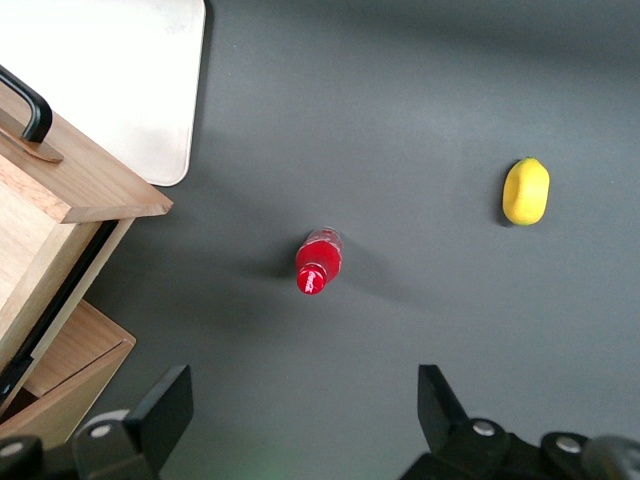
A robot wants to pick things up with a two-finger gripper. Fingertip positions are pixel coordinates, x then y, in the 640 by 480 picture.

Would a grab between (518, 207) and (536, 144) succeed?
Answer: No

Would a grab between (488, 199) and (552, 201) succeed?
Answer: Yes

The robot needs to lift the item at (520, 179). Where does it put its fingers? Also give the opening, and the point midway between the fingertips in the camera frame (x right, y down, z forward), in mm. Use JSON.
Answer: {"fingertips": [[500, 172], [546, 206]], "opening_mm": 78, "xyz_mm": [267, -68, 513]}

